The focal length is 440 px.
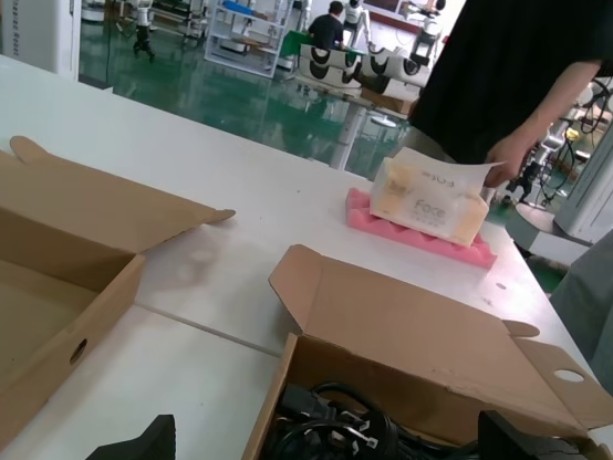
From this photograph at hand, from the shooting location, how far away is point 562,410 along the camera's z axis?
33.2 centimetres

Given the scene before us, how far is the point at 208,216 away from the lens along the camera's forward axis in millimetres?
538

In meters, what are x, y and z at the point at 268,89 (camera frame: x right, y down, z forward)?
(-0.515, -1.903, 5.926)

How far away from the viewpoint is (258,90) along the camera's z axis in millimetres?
5700

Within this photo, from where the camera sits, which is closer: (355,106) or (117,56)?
(355,106)

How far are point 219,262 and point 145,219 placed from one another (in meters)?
0.090

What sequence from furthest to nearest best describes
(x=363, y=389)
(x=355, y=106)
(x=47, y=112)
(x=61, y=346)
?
(x=355, y=106) > (x=47, y=112) > (x=363, y=389) > (x=61, y=346)

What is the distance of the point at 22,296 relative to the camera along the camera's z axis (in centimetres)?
35.5

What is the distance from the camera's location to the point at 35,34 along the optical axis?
8.098 ft

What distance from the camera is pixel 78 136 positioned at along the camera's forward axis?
69.1 cm

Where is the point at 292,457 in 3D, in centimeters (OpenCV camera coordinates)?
(-0.9, 14.0, 26.1)

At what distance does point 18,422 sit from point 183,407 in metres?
0.099

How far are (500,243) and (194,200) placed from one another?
0.533 metres

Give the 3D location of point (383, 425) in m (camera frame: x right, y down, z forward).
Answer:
(0.050, 0.128, 0.277)

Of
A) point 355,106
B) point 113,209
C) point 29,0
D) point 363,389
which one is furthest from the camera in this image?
point 29,0

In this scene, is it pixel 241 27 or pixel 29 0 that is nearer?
pixel 29 0

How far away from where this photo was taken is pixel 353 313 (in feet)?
1.319

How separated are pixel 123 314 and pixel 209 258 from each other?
0.134m

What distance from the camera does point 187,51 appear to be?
644.7 centimetres

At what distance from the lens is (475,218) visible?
24.40 inches

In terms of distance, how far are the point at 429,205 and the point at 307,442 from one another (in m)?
0.431

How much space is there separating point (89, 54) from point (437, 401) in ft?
17.831

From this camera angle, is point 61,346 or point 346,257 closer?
point 61,346
